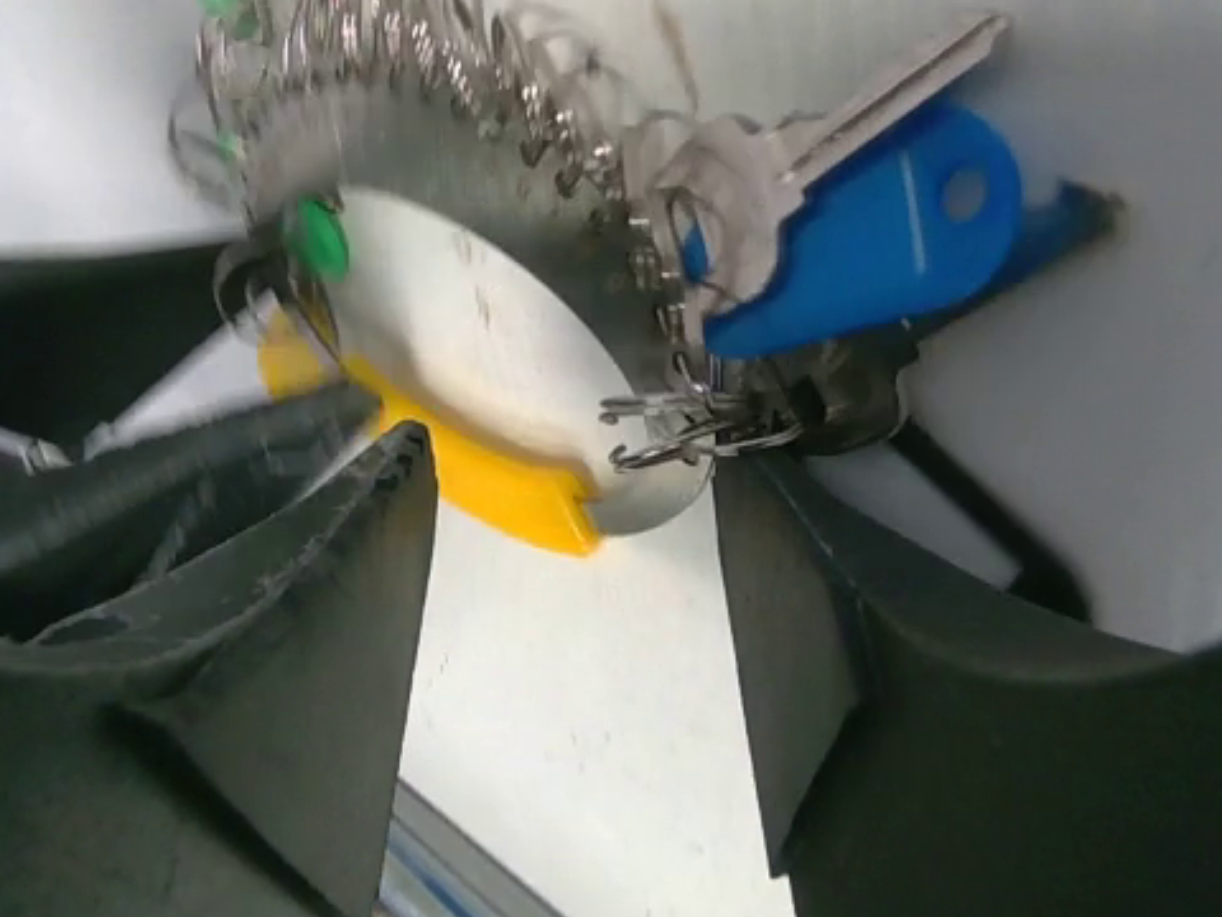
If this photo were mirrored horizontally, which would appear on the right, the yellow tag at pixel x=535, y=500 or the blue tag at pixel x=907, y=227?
the yellow tag
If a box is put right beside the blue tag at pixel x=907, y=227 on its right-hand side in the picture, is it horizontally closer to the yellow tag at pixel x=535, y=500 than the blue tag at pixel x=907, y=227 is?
no
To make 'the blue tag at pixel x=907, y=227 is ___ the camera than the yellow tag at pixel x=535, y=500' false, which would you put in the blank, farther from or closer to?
farther from
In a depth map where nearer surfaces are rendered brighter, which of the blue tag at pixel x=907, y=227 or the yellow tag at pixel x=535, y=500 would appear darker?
the yellow tag
